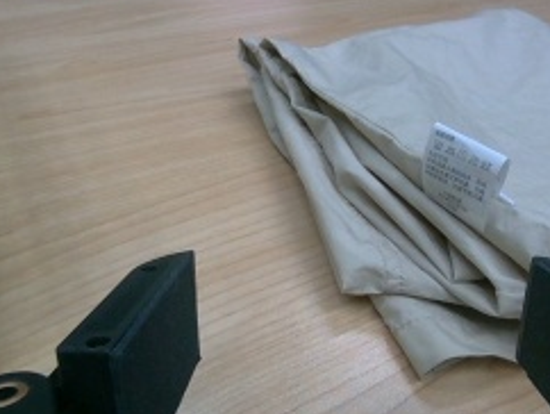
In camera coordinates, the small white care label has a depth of fourteen centimetres.
